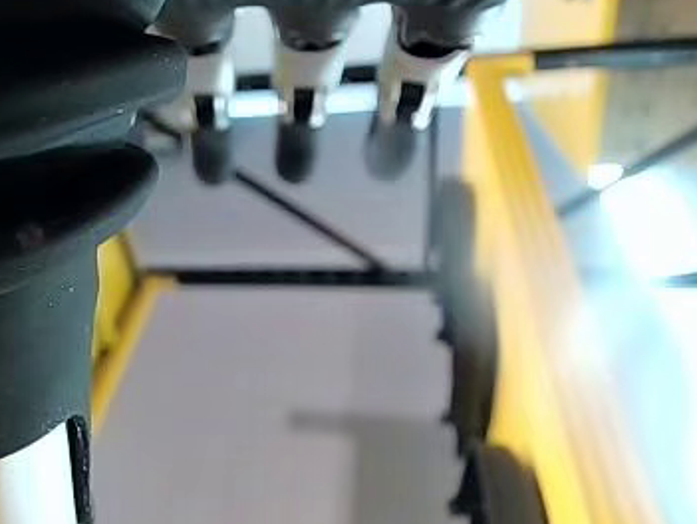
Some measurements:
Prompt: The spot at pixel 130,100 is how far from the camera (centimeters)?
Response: Around 6 cm.

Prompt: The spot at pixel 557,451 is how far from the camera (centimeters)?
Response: Around 53 cm.

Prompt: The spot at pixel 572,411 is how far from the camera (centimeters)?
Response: Around 54 cm.

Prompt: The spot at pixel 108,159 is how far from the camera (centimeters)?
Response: Around 7 cm.

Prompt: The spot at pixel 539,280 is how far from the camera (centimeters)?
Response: Around 66 cm.

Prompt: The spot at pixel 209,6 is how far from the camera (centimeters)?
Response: Around 11 cm.

